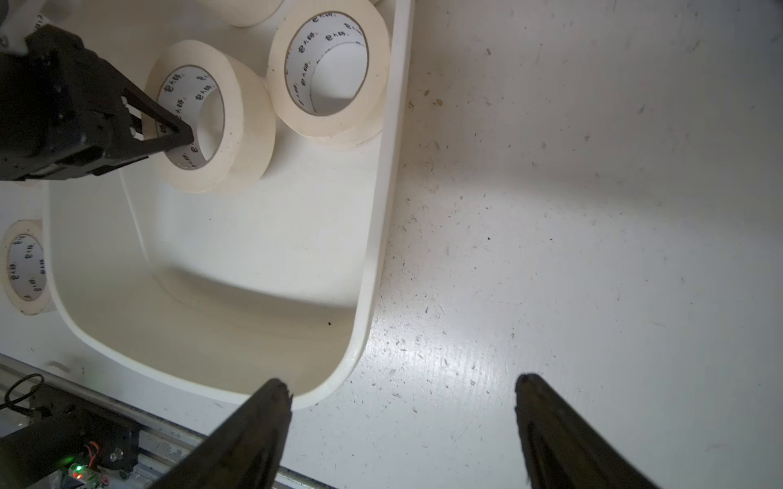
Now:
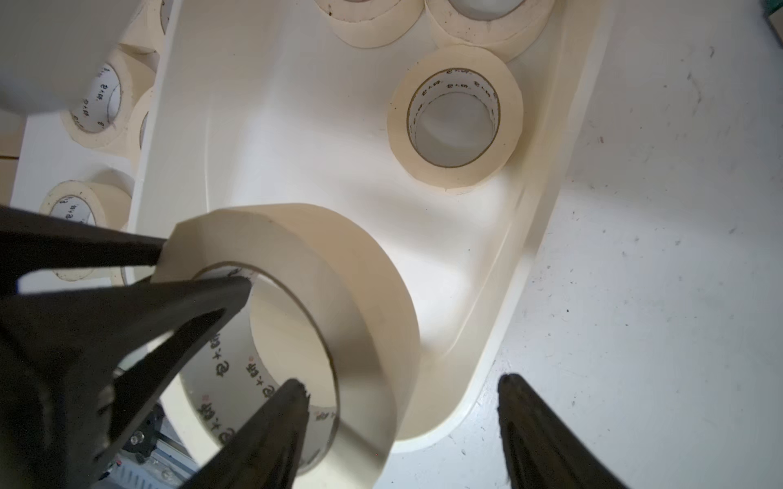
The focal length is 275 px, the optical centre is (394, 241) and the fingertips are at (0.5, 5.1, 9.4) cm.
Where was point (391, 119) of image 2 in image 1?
[271, 83]
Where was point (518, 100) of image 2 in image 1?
[384, 28]
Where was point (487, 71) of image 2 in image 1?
[350, 9]
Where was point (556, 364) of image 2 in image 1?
[488, 297]
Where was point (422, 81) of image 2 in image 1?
[292, 35]
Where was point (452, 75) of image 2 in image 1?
[321, 23]
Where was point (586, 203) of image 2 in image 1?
[486, 122]
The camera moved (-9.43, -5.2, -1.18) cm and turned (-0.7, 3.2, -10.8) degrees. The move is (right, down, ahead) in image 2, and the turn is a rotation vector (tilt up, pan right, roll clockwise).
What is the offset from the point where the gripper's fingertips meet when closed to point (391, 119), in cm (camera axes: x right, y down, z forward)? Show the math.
Match in image 1: (271, 83)
Lens distortion: small
Corrected for the turn = (271, 83) rotated by (0.7, -3.2, 10.8) degrees = (285, 52)
Disparity in x = 285 − 391 = -106 px
Pixels from centre = 285 − 394 = -109 px
Depth = (focal length × move right − pixels from centre × move ahead) ÷ disparity = (275 × (-9.43) − (-109) × (-1.18)) ÷ (-106) = (-2593.25 − 128.62) ÷ (-106) = -2721.87 ÷ (-106) = 25.7 cm
Right of the camera ≈ -0.3 cm
Down from the camera ≈ -10.6 cm
From the fingertips = (right, down, depth) − fingertips = (-0.3, -10.6, 25.7) − (0.5, 5.1, 9.4) = (-0.8, -15.7, 16.3) cm
Between the fingers? no
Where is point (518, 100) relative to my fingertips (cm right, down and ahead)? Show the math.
Match in image 1: (384, 28)
Lens distortion: small
Corrected for the turn = (384, 28) rotated by (0.7, -3.2, 10.8) degrees = (409, 23)
Disparity in x = 409 − 518 = -109 px
Pixels from centre = 409 − 394 = 15 px
Depth = (focal length × move right − pixels from centre × move ahead) ÷ disparity = (275 × (-9.43) − 15 × (-1.18)) ÷ (-109) = (-2593.25 − (-17.7)) ÷ (-109) = -2575.55 ÷ (-109) = 23.6 cm
Right of the camera ≈ 10.7 cm
Down from the camera ≈ -11.3 cm
From the fingertips = (right, down, depth) − fingertips = (10.7, -11.3, 23.6) − (0.5, 5.1, 9.4) = (10.2, -16.4, 14.2) cm
Between the fingers? no
